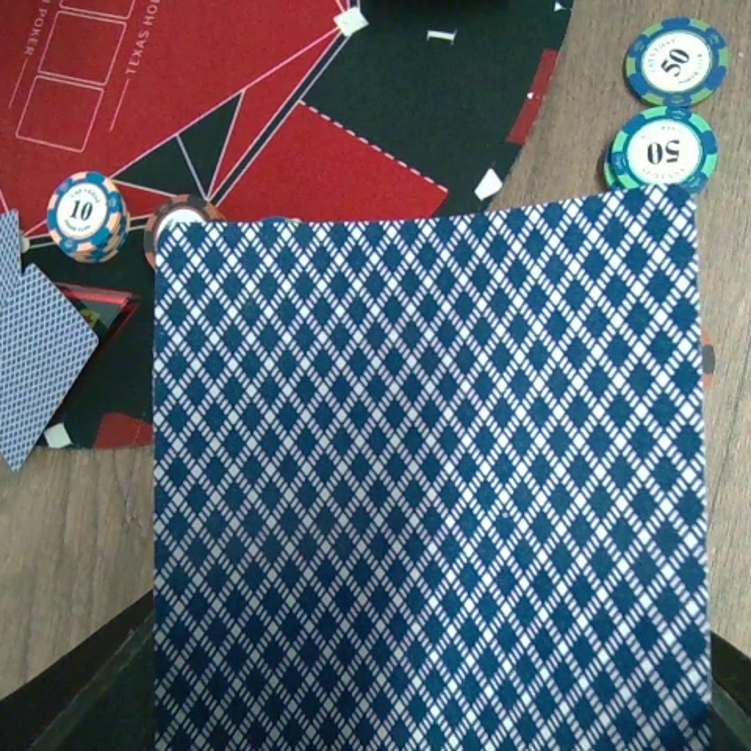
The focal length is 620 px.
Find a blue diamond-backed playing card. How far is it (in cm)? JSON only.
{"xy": [431, 528], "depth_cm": 6.4}
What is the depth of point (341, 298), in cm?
6.7
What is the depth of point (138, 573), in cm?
28.7
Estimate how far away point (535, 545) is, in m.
0.06
